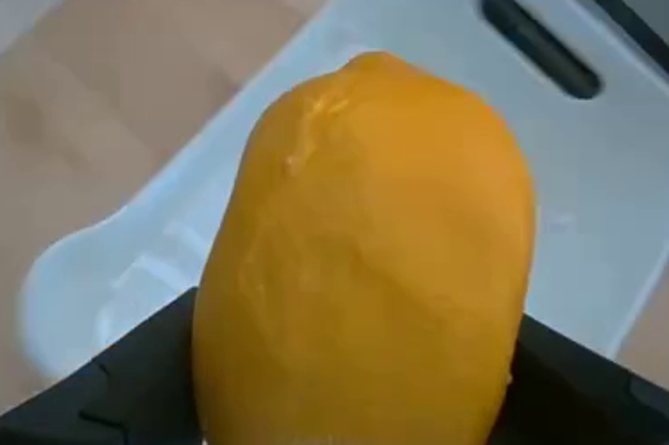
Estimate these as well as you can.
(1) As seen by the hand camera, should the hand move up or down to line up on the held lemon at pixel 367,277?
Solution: up
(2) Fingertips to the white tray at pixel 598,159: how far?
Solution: about 16.7 cm
